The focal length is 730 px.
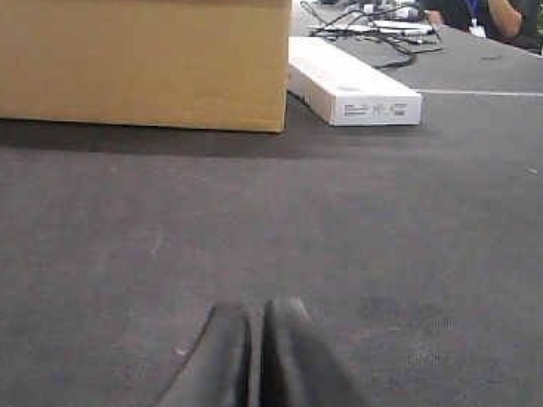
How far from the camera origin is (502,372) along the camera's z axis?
1.553ft

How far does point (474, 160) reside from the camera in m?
0.925

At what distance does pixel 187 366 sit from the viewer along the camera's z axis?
0.095 meters

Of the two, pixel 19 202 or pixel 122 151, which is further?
pixel 122 151

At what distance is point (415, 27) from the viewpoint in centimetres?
228.8

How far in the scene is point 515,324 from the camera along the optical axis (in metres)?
0.533

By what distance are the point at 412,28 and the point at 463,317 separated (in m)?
1.832

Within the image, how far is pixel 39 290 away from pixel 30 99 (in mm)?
482

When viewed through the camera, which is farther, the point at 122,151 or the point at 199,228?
the point at 122,151

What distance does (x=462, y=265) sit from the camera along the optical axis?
2.038ft

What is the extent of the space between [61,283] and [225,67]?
0.477m

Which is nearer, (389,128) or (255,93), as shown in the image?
(255,93)

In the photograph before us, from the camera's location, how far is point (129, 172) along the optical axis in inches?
31.65

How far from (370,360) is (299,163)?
0.425 metres

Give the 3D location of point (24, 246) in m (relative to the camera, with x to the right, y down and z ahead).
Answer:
(-0.203, 0.035, 0.605)

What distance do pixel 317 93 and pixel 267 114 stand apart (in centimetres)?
16.2

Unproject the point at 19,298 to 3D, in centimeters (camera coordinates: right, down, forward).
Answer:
(-17.9, 6.7, 52.5)

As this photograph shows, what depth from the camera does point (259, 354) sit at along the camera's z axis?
0.353 feet

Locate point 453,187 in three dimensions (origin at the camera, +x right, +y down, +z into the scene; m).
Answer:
(0.203, -0.018, 0.820)

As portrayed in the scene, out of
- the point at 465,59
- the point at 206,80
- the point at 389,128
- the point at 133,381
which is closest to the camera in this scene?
the point at 133,381

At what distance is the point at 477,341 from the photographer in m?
0.506

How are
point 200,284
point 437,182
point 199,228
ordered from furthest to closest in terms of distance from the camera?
point 437,182, point 199,228, point 200,284
